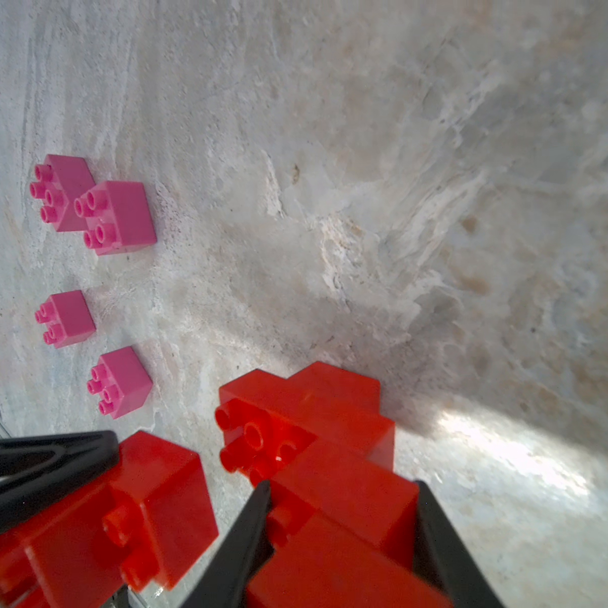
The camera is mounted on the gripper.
To face the square pink studded plastic brick seen at 65,180 head-on, the arm should shift in its camera frame up.
Straight-line range from the fingertips to the pink lego brick seen at 62,313: 26.1 cm.
I need to move sideways to line up with the square pink studded plastic brick seen at 65,180, and the move is 17.1 cm left.
